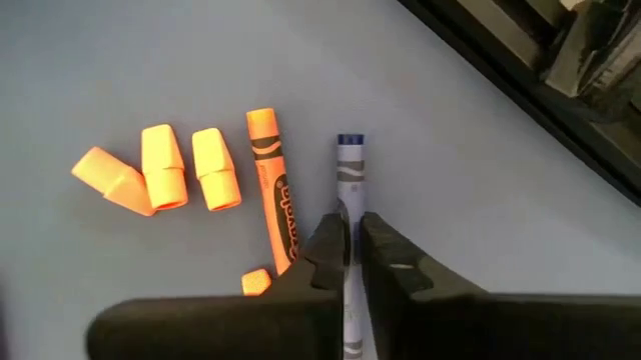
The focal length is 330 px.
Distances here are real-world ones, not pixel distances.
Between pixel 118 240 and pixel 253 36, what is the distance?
0.068 m

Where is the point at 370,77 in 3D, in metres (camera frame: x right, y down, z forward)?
(0.015, -0.029, 0.093)

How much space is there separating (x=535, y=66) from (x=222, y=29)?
85mm

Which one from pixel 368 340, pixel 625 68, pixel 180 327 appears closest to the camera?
pixel 180 327

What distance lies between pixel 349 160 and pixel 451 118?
0.112 ft

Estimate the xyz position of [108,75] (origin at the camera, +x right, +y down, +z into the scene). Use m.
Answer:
(-0.055, -0.027, 0.085)

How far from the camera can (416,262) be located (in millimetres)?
71

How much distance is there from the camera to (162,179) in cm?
8.2

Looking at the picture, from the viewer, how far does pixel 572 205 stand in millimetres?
104

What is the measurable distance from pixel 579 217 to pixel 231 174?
0.110 meters

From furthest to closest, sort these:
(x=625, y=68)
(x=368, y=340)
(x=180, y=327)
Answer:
(x=368, y=340) → (x=625, y=68) → (x=180, y=327)

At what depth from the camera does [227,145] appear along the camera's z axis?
0.296ft

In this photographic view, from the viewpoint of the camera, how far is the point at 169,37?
0.280 ft

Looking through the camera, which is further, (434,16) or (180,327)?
(434,16)

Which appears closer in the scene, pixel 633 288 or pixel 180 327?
pixel 180 327

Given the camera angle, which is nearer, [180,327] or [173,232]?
[180,327]

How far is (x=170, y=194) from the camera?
3.22 inches

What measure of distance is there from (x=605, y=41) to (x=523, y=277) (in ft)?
0.232

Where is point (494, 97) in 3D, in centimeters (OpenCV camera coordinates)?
(5.3, -2.5, 9.7)

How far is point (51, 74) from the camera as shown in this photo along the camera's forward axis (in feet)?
0.274

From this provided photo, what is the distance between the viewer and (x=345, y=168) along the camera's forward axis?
9.1 cm

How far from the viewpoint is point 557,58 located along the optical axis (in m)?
0.080
